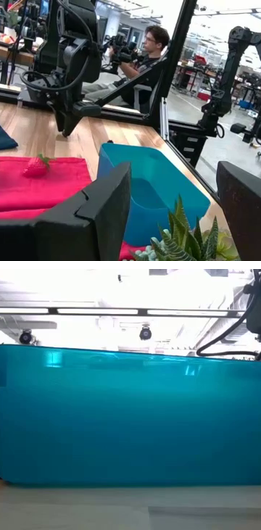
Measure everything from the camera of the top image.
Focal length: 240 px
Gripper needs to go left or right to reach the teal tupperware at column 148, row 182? Left.
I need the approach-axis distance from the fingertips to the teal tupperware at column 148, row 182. Roughly 32.4 centimeters.
